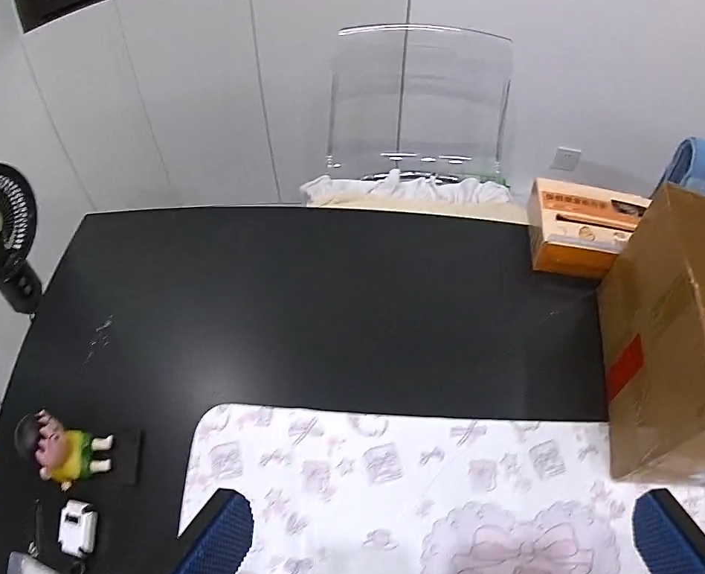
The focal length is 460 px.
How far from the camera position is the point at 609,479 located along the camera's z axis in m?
0.437

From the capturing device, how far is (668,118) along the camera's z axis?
113.9cm

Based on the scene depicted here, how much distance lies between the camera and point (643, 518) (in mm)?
86

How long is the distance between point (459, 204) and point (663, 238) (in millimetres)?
717

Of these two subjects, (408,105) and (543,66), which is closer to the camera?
(543,66)

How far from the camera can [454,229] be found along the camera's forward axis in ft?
2.223

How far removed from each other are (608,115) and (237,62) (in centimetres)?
112.8

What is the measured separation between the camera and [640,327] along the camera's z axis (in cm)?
43.4

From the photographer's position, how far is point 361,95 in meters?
1.264

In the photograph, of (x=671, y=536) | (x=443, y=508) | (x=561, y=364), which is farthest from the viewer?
(x=561, y=364)

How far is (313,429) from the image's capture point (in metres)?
0.507

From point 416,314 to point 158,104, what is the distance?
123.2cm

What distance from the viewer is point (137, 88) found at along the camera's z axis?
4.196ft

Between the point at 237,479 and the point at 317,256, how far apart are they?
32.6cm

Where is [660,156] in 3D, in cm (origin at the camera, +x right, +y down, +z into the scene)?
(101.2, -49.4, 126.7)

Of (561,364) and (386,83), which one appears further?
(386,83)

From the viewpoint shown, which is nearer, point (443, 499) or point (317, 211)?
point (443, 499)

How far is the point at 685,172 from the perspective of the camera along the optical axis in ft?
2.300

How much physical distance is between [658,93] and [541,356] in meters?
1.116

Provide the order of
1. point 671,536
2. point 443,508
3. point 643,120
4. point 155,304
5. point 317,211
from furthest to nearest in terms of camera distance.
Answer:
point 643,120
point 317,211
point 155,304
point 443,508
point 671,536

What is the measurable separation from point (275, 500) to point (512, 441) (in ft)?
0.915

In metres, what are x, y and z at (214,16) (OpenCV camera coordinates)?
(-0.422, -0.768, 1.095)

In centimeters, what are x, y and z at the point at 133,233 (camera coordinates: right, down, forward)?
(-38.4, -10.4, 73.1)
